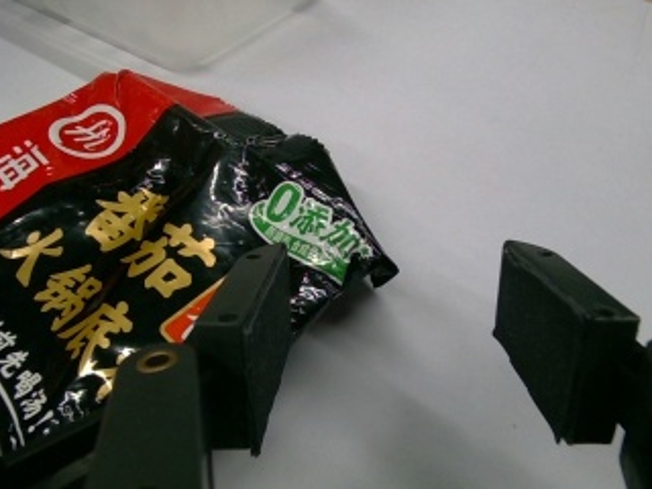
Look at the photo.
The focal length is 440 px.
lens-to-point [5, 349] distance ... 118 mm
point [245, 41]/the red-black pouch at [113, 245] farther from lens ... point [245, 41]
camera-nearest of point [11, 170] and point [170, 335] ... point [170, 335]
point [602, 316] vs point [272, 86] nearer ... point [602, 316]
point [245, 41] to the red-black pouch at [113, 245] straight line ... 169 mm
dist point [5, 349] to point [229, 39] ... 191 mm
estimated depth of point [229, 39] ... 246 mm
